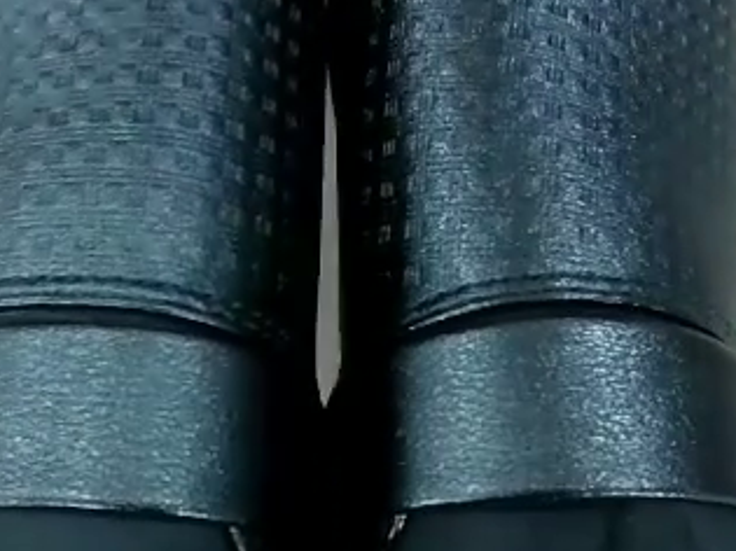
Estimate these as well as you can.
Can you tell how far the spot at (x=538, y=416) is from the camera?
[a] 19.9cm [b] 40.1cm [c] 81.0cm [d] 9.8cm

[d]

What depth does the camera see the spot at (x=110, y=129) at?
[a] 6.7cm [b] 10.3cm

[b]

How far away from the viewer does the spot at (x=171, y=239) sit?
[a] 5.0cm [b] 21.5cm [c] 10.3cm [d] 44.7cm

[c]

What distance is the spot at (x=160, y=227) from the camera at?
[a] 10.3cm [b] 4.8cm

[a]

